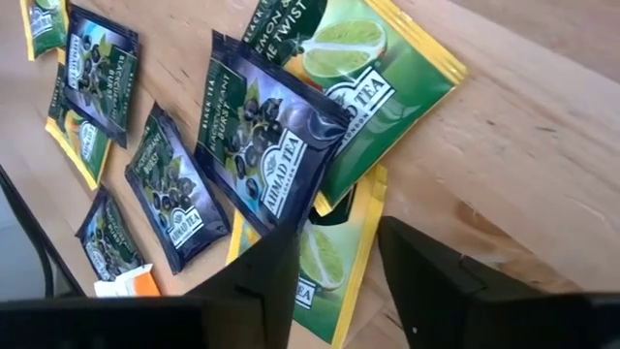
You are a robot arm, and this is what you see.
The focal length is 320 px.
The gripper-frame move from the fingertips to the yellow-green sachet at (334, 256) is 0.4 cm to the left, 0.8 cm down and 0.4 cm back.
